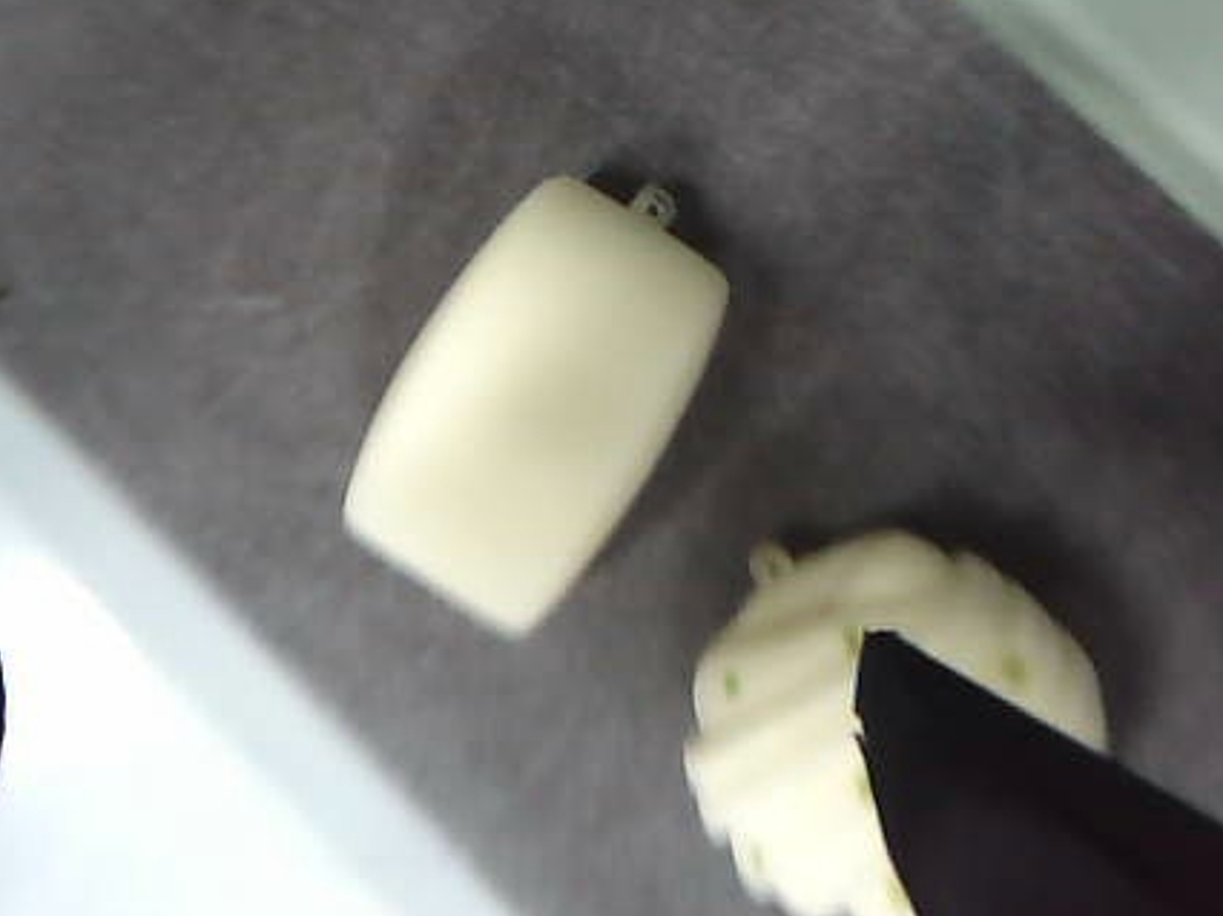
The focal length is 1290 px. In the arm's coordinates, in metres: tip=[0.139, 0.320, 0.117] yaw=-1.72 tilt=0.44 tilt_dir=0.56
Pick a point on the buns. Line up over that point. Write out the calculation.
Buns: pixel (541, 406)
Spot straight below the gripper: (551, 569)
Error right in the picture: about -0.001 m
Error up in the picture: about 0.023 m
Picture right, in the arm's axes = (cos(yaw), sin(yaw)) = (cos(-1.72), sin(-1.72)) = (-0.149, -0.989)
Picture up, in the arm's axes = (-sin(yaw), cos(yaw)) = (0.989, -0.149)
Move = error right * picture right + error up * picture up = -0.001 * (-0.149, -0.989) + 0.023 * (0.989, -0.149) = (0.023, -0.002) m
Goal = tip + move = (0.139, 0.320) + (0.023, -0.002) = (0.162, 0.318) m
Length of the move = sqrt(0.023^2 + (-0.002)^2) = 0.023 m
Lined up already (within 0.02 m)? 0.023 >= 0.02, so no
